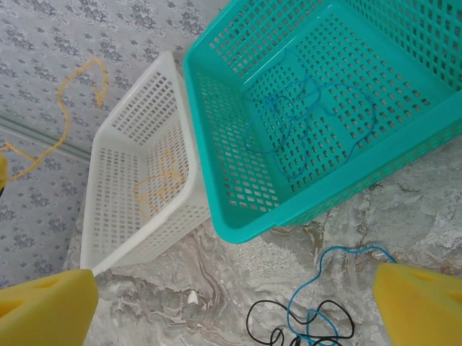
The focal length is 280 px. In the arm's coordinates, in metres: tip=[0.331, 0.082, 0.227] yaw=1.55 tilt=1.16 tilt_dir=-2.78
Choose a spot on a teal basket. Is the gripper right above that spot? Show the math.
Teal basket: pixel (372, 65)
Spot straight below the gripper: (405, 320)
Gap right in the picture ≈ 0.056 m, after correcting for the viewing angle (in raw pixels, the point is left of the landing spot)
Gap up in the picture ≈ 0.264 m
Picture right, in the arm's axes = (cos(yaw), sin(yaw)) = (cos(1.55), sin(1.55)) = (0.021, 1.000)
Picture up, in the arm's axes = (-sin(yaw), cos(yaw)) = (-1.000, 0.021)
Move = gap right × picture right + gap up × picture up = 0.056 × (0.021, 1.000) + 0.264 × (-1.000, 0.021) = (-0.263, 0.062) m
Target = tip + move = (0.331, 0.082) + (-0.263, 0.062) = (0.068, 0.144) m
Distance to move = √((-0.263)² + 0.062²) = 0.270 m
Lined up (within 0.02 m)? 0.270 ≥ 0.02, so no
